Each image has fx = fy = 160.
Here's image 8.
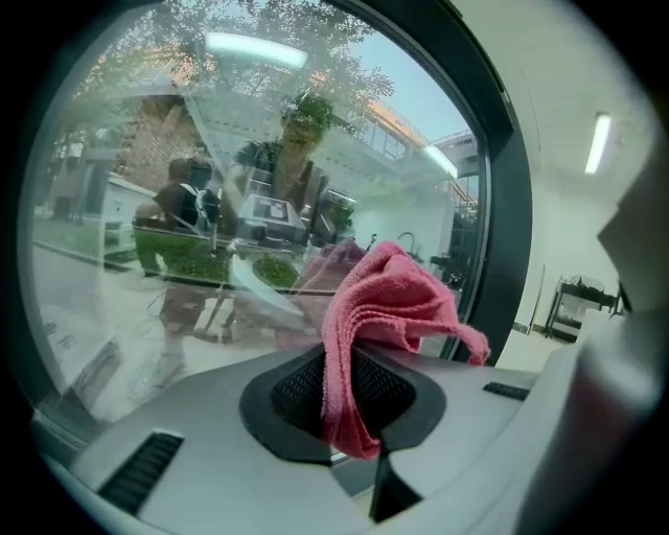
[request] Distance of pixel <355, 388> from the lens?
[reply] Roughly 0.085 m.
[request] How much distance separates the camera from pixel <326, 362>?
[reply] Roughly 0.083 m.
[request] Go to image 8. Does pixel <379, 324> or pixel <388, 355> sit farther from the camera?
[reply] Pixel <379, 324>.
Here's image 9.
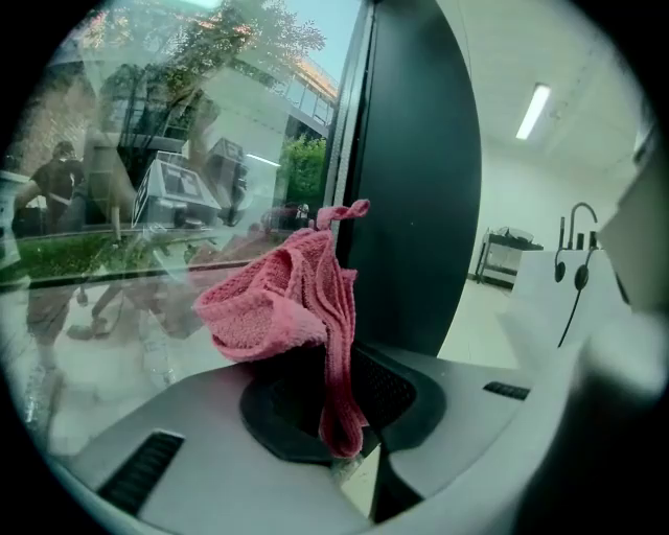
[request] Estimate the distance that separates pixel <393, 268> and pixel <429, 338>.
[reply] Roughly 0.076 m.
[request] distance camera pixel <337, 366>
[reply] Roughly 0.086 m.
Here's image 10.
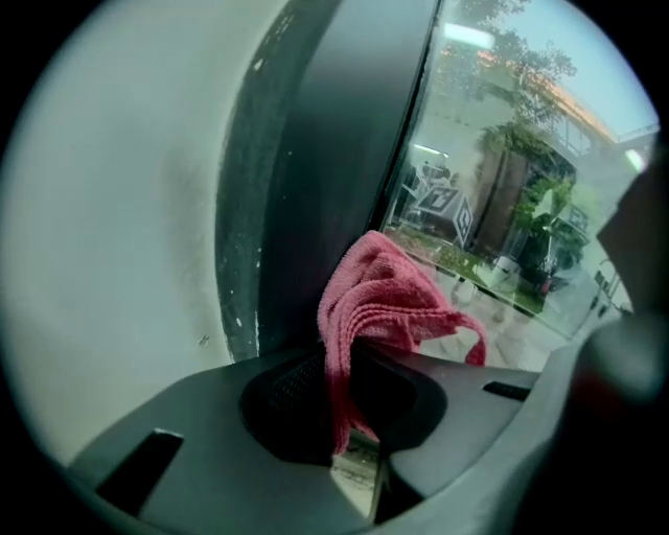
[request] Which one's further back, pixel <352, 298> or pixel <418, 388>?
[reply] Pixel <352, 298>.
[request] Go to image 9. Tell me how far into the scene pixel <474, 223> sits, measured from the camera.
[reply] Roughly 0.103 m.
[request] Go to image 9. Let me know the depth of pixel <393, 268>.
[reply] Roughly 0.124 m.
